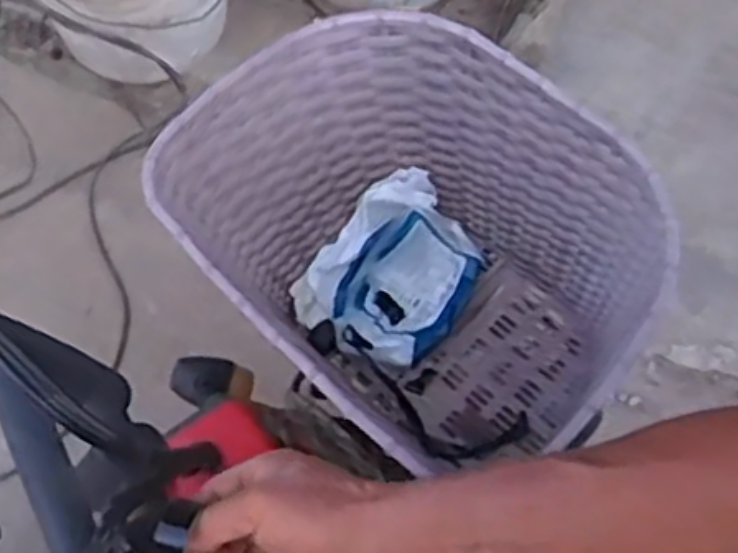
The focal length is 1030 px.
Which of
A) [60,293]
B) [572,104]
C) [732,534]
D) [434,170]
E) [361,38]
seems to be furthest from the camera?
[60,293]

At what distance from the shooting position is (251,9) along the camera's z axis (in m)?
1.583

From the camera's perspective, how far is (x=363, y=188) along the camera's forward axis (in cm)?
89.0

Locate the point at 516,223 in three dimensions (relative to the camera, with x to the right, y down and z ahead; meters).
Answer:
(0.125, -0.045, 0.867)

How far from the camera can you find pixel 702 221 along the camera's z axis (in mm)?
1442

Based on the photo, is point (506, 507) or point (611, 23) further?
point (611, 23)

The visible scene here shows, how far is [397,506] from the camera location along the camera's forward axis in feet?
1.690

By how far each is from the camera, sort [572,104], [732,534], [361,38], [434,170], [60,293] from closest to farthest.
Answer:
[732,534]
[572,104]
[361,38]
[434,170]
[60,293]

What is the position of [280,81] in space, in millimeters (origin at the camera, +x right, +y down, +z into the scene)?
(-65, -144, 756)

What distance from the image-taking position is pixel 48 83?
1.536 meters

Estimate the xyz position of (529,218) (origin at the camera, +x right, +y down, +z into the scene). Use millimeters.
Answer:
(134, -49, 851)

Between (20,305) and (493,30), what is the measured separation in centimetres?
82.3

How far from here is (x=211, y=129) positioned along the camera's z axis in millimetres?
769

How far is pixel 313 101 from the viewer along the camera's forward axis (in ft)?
2.641

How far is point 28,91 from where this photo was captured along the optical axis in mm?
1520

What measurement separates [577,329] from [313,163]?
0.269 metres

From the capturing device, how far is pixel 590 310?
87.5 cm

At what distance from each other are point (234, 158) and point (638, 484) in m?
0.439

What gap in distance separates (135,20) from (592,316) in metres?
0.757

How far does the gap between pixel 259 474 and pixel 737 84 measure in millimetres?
1173

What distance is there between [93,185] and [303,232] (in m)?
0.696

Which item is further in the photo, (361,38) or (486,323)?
(486,323)

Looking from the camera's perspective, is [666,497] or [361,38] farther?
[361,38]
